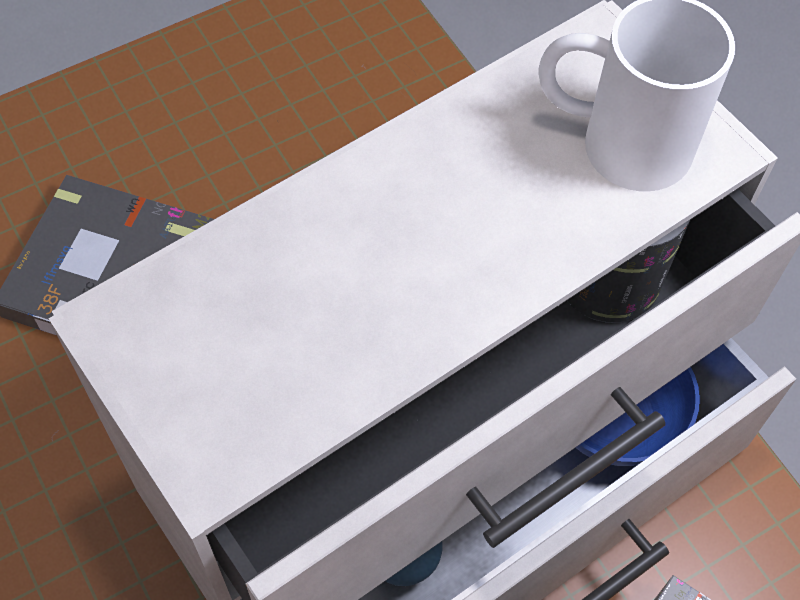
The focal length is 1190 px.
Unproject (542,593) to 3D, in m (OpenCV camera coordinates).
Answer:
(0.103, 0.212, 0.863)

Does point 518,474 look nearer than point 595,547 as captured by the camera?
Yes

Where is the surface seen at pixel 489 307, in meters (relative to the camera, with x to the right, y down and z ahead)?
(0.052, 0.004, 0.689)

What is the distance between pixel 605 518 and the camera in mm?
784

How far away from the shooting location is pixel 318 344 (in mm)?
676

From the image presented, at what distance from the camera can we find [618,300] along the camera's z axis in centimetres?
80.7

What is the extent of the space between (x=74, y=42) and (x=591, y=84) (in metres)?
1.55

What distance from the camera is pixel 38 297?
98.2cm

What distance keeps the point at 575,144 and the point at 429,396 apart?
19.6cm

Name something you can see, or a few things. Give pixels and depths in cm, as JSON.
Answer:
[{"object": "mug", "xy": [639, 109], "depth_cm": 66.7}]

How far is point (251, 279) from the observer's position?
69.6cm

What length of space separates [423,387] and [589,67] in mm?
254

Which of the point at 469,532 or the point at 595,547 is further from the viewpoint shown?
the point at 469,532

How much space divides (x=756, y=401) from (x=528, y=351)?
161 mm

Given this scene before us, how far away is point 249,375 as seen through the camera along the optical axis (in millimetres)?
666

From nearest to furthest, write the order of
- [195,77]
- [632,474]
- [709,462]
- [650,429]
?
1. [650,429]
2. [632,474]
3. [709,462]
4. [195,77]

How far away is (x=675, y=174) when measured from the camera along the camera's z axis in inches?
28.43

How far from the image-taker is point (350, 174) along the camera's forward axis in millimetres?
733
